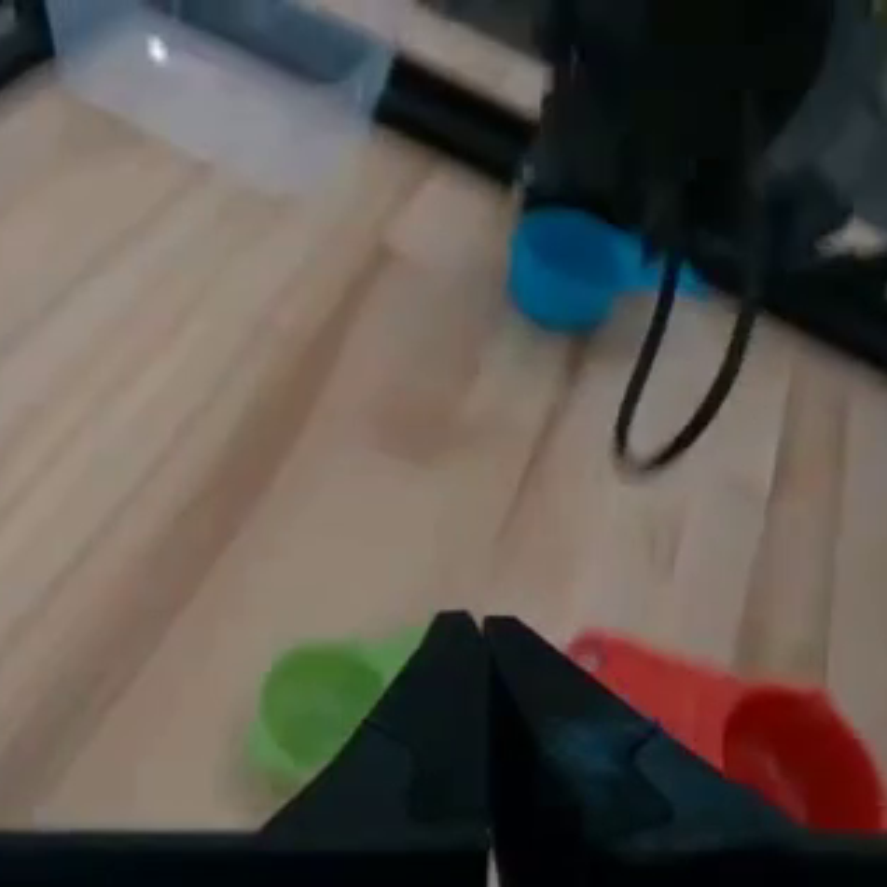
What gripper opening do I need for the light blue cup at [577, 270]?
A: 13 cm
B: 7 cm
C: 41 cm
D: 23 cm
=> B
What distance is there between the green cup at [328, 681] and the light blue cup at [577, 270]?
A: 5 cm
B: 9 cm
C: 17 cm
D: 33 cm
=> D
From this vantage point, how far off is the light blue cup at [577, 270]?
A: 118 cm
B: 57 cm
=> B
